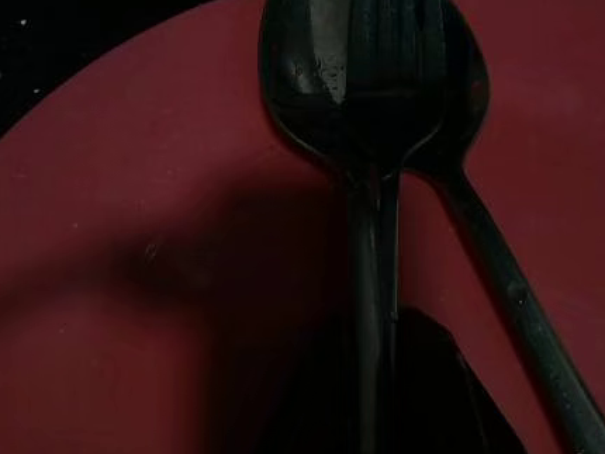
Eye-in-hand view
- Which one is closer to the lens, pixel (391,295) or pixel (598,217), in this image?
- pixel (391,295)
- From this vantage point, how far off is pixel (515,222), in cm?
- 12 cm
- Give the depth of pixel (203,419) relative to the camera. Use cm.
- 10 cm
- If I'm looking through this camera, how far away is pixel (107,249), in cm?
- 12 cm
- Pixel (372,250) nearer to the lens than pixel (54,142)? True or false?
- true
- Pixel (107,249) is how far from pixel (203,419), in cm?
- 4 cm
